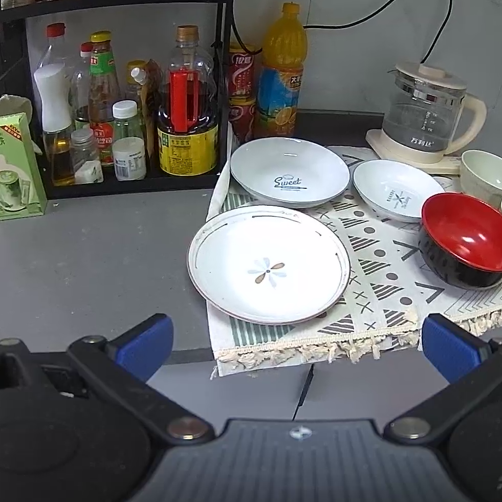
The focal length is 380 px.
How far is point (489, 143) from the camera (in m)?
1.02
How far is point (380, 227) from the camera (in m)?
0.59
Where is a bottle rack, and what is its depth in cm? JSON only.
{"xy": [8, 28], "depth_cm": 44.4}
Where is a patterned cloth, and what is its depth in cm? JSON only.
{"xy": [392, 291], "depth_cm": 48.8}
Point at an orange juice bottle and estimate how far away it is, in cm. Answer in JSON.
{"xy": [284, 42], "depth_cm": 61.2}
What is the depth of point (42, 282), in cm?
41.5
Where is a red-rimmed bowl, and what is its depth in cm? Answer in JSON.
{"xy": [472, 245], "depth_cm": 54.9}
